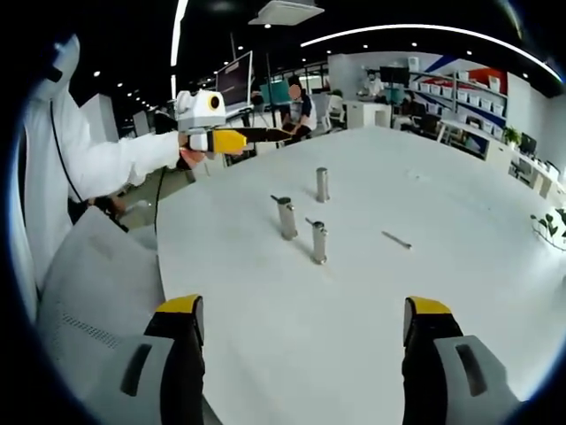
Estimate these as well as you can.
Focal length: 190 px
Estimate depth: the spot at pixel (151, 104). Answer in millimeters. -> about 3065 millimeters
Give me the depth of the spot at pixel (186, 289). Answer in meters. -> about 0.218 meters
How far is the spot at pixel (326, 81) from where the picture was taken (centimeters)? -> about 463.9 centimeters
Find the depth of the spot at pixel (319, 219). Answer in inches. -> about 12.4 inches
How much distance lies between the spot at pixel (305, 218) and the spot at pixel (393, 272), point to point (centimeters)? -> about 17.0 centimeters
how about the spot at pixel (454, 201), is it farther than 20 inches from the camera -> no
